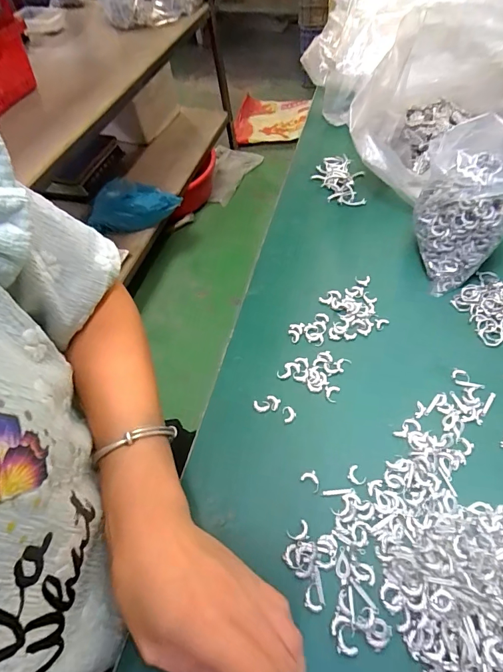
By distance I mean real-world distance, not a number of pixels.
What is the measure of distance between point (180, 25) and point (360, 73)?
104.9 cm

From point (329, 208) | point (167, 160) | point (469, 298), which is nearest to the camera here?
point (469, 298)

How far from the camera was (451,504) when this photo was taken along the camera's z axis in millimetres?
281

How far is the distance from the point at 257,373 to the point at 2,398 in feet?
0.688

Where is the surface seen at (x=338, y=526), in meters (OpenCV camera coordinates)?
(0.063, 0.135, 0.282)

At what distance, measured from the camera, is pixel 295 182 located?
19.74 inches

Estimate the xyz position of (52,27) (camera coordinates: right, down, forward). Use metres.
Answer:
(-0.658, -1.030, 1.292)

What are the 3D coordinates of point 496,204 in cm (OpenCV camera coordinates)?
(23.1, -12.4, 34.7)

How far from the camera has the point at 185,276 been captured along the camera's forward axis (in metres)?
1.418

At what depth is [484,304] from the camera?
0.366m

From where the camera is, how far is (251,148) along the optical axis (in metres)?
1.747

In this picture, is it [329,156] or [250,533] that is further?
[329,156]

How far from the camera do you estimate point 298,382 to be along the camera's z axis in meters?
0.348

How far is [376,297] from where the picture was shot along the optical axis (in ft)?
1.282

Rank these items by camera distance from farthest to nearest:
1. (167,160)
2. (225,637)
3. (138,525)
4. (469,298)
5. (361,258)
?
1. (167,160)
2. (361,258)
3. (469,298)
4. (138,525)
5. (225,637)

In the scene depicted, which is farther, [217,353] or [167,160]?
[167,160]

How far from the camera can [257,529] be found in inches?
11.30

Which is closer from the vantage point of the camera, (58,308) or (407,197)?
(58,308)

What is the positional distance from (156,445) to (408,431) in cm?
19.8

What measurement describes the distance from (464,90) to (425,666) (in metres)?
0.634

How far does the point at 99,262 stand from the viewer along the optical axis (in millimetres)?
319

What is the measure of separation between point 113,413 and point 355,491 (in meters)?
0.188

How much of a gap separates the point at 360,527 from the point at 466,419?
12.5cm
